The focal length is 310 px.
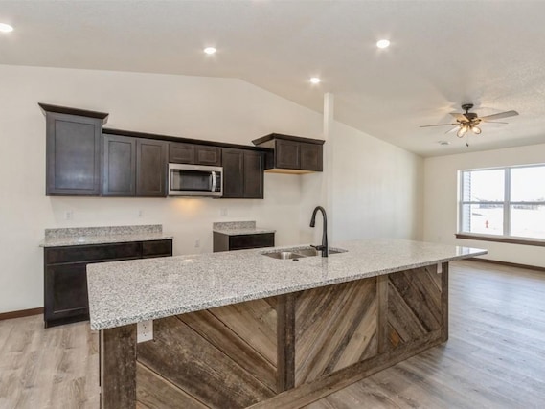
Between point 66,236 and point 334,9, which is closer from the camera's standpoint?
point 334,9

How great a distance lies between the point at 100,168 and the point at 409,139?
580 centimetres

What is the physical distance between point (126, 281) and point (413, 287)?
2203 millimetres

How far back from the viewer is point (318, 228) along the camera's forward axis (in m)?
5.16

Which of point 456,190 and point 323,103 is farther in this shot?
point 456,190

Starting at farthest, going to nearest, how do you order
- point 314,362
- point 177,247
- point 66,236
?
point 177,247 → point 66,236 → point 314,362

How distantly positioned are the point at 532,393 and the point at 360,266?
59.6 inches

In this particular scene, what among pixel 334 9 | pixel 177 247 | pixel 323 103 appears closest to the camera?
pixel 334 9

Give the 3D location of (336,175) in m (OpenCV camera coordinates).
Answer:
(1.27, -0.57, 6.15)

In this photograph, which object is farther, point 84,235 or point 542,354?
point 84,235

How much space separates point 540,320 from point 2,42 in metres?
6.28

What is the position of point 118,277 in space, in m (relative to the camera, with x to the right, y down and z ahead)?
(-0.91, 0.43, 1.82)

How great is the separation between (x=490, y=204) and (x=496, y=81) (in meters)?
3.97

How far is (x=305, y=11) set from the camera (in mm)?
2748

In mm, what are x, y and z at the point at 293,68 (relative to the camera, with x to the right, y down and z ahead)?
(275, -1775, 4066)

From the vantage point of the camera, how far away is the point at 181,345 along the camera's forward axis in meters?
1.57

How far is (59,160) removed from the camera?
132 inches

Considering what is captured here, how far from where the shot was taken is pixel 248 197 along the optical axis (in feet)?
15.7

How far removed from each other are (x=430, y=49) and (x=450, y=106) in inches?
68.9

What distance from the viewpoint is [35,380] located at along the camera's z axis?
229 cm

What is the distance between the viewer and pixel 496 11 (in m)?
2.53

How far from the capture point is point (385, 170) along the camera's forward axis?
700 centimetres

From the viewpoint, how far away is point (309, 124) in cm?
579
